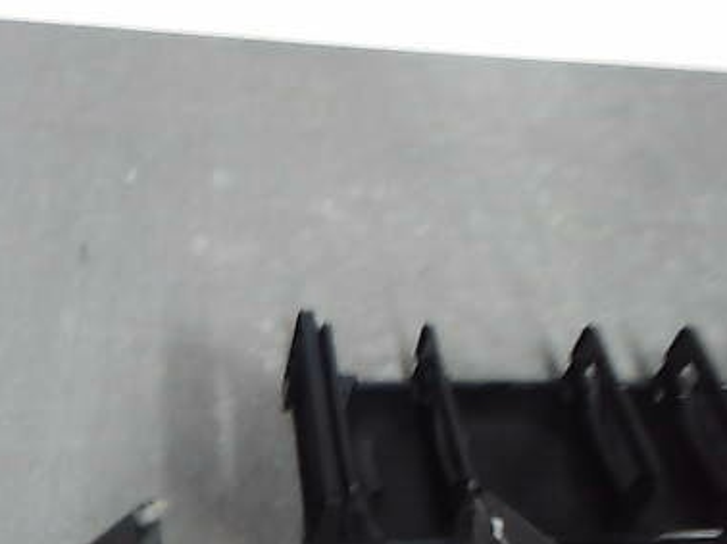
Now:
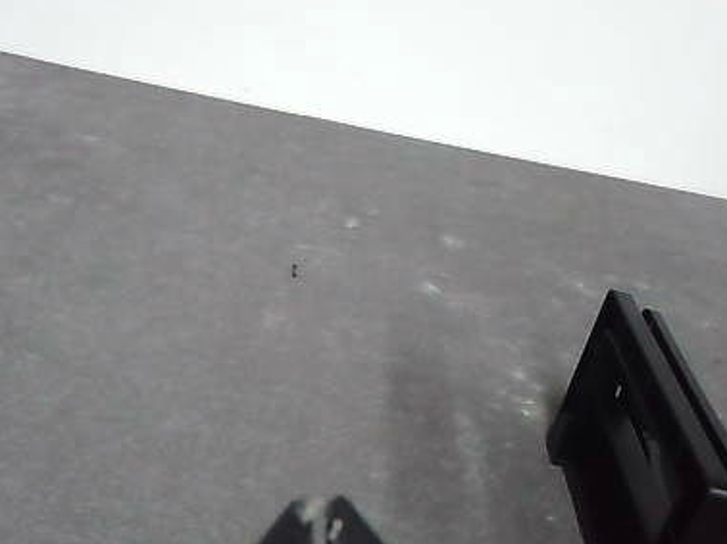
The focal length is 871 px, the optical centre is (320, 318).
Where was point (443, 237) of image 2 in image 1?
[213, 174]
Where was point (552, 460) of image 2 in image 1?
[283, 408]
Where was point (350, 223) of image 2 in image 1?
[130, 176]
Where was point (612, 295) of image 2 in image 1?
[300, 311]
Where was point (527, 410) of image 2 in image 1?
[270, 362]
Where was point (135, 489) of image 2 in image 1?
out of view
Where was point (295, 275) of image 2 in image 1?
[84, 258]
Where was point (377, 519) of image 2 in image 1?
[155, 495]
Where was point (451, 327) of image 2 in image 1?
[215, 287]
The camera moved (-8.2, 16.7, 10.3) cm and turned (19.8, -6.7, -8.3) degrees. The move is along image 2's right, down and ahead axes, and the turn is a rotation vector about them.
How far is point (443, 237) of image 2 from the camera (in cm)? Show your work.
In image 1: (213, 174)
Lens distortion: small
With the camera's turn undone = (213, 174) rotated by (-19.8, 6.7, 8.3) degrees = (316, 471)
Parallax in y = 471 - 237 = 234 px
Pixels from centre = 471 - 318 = 153 px
Depth = (focal length * move down - pixels from centre * move ahead) / parallax = (871 * 16.7 - 153 * 10.3) / 234 = (14545.7 - 1575.9) / 234 = 12969.8 / 234 = 55.4 cm
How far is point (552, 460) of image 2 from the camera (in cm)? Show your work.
In image 1: (283, 408)
Lens distortion: small
With the camera's turn undone = (283, 408) rotated by (-19.8, 6.7, 8.3) degrees = (350, 737)
Parallax in y = 737 - 460 = 277 px
Pixels from centre = 737 - 318 = 419 px
Depth = (focal length * move down - pixels from centre * move ahead) / parallax = (871 * 16.7 - 419 * 10.3) / 277 = (14545.7 - 4315.7) / 277 = 10230 / 277 = 36.9 cm
